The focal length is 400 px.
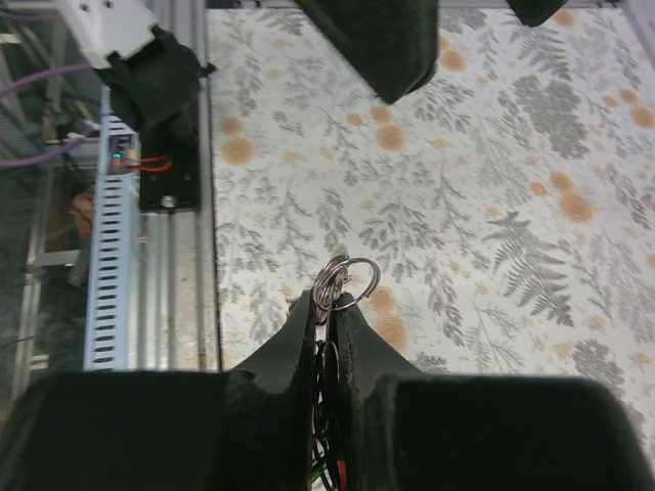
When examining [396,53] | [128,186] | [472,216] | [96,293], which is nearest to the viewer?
[396,53]

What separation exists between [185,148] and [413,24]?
0.461m

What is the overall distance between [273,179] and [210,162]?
8.2 cm

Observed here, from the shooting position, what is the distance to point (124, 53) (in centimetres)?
34.9

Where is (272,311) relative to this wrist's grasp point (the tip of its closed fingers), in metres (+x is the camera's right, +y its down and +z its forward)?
(-0.063, 0.048, 0.288)

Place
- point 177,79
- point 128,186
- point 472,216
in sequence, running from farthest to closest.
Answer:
point 472,216, point 128,186, point 177,79

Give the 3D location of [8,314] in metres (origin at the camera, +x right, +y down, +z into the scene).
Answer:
(-0.363, 0.073, 0.445)

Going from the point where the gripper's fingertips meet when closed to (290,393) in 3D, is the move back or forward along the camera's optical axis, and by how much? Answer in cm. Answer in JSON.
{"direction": "back", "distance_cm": 10.8}

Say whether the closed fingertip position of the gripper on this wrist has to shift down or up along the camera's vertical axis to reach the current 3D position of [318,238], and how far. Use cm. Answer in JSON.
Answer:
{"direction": "up", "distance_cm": 3.2}

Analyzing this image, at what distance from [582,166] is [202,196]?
51.5cm

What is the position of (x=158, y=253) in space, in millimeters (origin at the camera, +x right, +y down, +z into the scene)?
(-193, 3, 445)

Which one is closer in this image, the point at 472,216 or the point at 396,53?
the point at 396,53

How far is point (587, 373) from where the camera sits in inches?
17.71

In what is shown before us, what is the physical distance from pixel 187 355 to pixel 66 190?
0.268 m

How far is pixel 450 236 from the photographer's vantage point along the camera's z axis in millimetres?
493

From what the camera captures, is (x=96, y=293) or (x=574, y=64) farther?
(x=574, y=64)

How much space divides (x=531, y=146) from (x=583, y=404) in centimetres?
60.7

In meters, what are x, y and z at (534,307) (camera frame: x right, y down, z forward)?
(0.241, 0.068, 0.471)

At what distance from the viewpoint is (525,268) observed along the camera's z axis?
1.603 ft

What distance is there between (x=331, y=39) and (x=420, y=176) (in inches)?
18.17

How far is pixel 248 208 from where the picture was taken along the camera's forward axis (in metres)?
0.477

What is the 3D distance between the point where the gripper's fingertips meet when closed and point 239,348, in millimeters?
298

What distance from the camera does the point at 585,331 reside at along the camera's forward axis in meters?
0.468

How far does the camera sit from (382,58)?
72mm

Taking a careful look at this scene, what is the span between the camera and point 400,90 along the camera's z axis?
7.4cm

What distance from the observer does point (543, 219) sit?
1.695ft

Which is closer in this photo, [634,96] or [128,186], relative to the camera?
[128,186]
